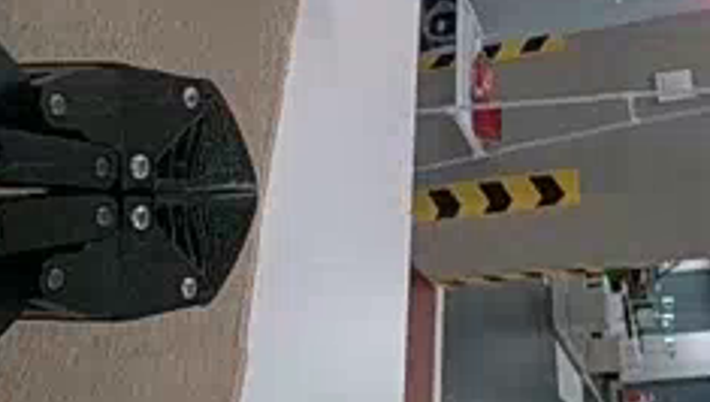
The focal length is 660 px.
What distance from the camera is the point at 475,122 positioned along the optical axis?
221.0 centimetres

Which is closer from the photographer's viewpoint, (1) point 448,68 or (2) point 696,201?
(2) point 696,201

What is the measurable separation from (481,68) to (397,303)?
188.9 centimetres

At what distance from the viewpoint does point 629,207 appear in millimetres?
2232

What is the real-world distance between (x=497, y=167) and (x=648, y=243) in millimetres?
744

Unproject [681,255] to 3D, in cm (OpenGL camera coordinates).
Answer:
(136.5, -23.2, -257.0)

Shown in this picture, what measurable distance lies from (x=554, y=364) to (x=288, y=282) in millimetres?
6494

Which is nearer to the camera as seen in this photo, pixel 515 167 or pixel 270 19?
pixel 270 19

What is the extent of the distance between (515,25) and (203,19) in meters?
2.454

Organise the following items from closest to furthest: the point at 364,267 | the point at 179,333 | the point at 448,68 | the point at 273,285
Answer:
1. the point at 179,333
2. the point at 273,285
3. the point at 364,267
4. the point at 448,68

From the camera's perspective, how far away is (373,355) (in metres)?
0.457

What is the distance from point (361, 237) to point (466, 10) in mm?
1990

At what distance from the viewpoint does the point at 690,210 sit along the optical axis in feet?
7.248

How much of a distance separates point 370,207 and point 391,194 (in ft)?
0.143

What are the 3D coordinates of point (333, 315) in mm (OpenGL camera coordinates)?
(-11, -71, -415)

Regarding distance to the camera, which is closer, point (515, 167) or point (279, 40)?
point (279, 40)

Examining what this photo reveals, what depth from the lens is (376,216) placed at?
49.0 centimetres

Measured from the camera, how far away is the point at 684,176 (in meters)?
2.023

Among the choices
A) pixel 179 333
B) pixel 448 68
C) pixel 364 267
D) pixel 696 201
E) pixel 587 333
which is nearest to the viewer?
pixel 179 333

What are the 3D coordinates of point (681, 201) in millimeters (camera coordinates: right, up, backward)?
(1146, -2, -2154)

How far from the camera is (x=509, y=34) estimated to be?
258.5 cm

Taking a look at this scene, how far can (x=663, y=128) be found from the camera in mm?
2091

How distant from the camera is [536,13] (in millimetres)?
2553
